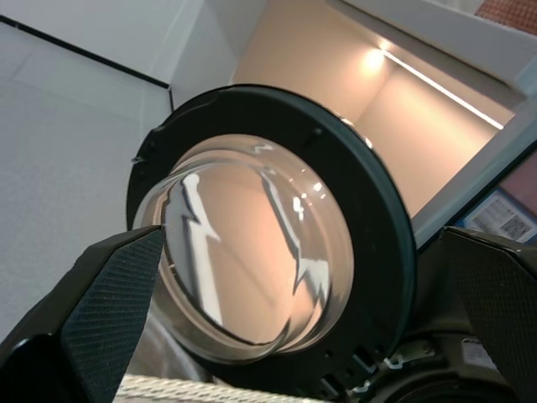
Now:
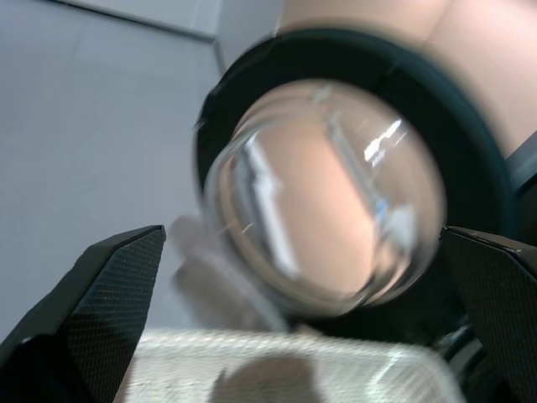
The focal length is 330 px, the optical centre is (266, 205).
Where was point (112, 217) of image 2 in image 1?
[25, 246]
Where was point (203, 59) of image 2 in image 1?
[155, 102]
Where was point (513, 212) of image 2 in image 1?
[414, 268]
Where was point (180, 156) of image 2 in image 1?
[116, 191]
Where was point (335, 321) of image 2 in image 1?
[253, 371]
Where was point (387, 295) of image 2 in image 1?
[304, 344]
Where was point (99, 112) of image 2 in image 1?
[34, 135]
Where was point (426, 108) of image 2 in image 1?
[346, 169]
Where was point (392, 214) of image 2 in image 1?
[312, 262]
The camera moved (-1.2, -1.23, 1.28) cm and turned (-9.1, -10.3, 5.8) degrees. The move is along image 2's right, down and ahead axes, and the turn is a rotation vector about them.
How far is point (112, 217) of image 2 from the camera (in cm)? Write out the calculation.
In image 1: (25, 246)
Lens distortion: small
With the camera's turn undone = (25, 246) rotated by (9.1, 10.3, -5.8) degrees = (110, 210)
Disparity in y = 210 - 217 = -7 px, too small to triangulate
Estimated depth ≈ 76.8 cm
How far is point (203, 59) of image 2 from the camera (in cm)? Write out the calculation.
In image 1: (155, 102)
Lens distortion: small
With the camera's turn undone = (155, 102) rotated by (9.1, 10.3, -5.8) degrees = (201, 57)
Disparity in x = 201 - 203 = -2 px, too small to triangulate
Estimated depth ≈ 145.0 cm
